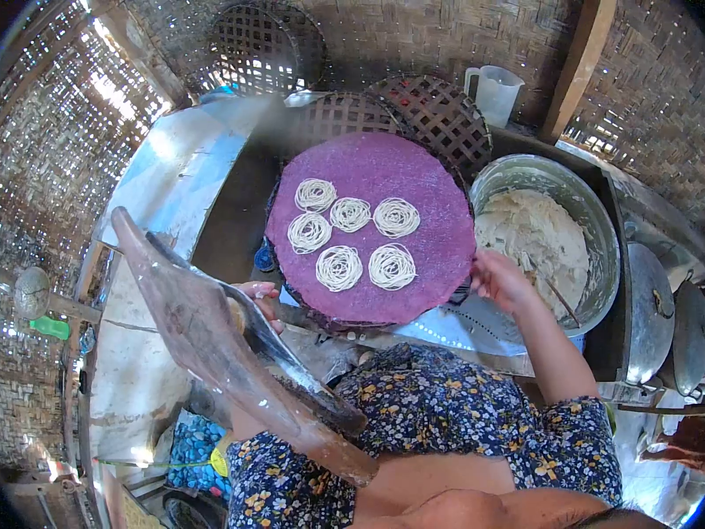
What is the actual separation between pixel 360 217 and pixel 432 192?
140 millimetres

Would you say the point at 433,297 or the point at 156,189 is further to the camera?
the point at 156,189

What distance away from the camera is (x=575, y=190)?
500 millimetres

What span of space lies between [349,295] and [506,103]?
2.041ft

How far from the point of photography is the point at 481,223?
62.4 cm

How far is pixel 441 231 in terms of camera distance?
1.442 feet

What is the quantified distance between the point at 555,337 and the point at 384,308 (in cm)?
26.7

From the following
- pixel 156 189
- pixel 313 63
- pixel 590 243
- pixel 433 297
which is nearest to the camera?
pixel 433 297

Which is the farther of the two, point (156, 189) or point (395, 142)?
point (156, 189)

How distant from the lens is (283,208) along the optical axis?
0.505 meters

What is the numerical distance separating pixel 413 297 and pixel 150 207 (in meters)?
0.686

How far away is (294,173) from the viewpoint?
0.522 metres

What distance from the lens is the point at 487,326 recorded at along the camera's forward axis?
22.40 inches

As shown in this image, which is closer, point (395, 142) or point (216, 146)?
point (395, 142)

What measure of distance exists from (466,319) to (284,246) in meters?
0.432

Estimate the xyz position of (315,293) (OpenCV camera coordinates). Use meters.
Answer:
(-0.059, 0.046, 0.437)

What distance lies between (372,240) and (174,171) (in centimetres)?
56.8

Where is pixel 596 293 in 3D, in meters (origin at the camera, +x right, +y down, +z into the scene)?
(0.556, 0.065, 0.427)

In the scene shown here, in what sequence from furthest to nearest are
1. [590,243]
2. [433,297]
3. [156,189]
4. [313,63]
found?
[313,63] → [156,189] → [590,243] → [433,297]

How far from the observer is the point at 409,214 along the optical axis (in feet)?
1.500

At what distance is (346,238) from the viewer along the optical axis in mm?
466

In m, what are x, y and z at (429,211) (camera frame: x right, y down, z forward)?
(0.135, -0.092, 0.455)

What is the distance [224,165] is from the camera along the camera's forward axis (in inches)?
21.19
